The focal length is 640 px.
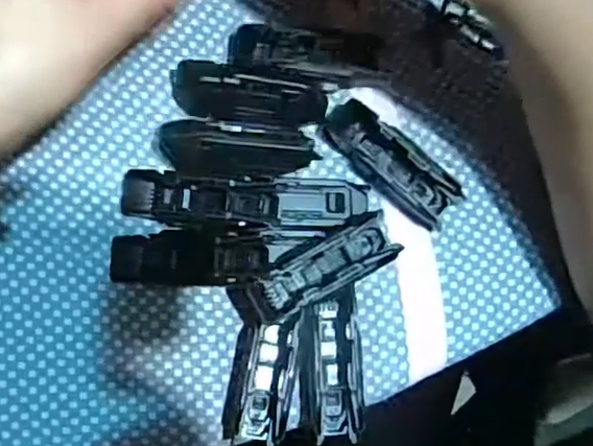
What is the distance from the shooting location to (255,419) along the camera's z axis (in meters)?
0.263

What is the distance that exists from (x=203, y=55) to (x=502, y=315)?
0.178 meters

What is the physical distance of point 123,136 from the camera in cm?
27.3

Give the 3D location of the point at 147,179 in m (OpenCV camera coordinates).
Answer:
(-0.063, -0.019, 0.269)

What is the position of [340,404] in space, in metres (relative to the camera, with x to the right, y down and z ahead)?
(0.019, 0.077, 0.274)

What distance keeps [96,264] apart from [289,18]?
0.462ft

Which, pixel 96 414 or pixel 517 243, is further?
pixel 517 243

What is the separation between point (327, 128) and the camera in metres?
0.293

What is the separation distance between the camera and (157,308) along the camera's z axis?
264mm

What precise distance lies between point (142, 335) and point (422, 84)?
0.171 m

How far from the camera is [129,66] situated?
279mm

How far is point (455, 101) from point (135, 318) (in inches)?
6.97

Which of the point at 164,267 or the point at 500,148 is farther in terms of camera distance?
the point at 500,148

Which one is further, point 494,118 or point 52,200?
point 494,118

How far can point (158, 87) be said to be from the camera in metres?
0.281

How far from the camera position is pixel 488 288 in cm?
30.2

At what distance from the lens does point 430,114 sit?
12.15 inches

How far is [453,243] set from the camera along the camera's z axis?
0.986 feet

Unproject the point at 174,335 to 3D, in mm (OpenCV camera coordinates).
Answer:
(-51, 47, 265)

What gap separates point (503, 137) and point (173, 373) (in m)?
0.184

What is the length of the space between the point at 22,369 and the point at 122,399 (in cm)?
4.2
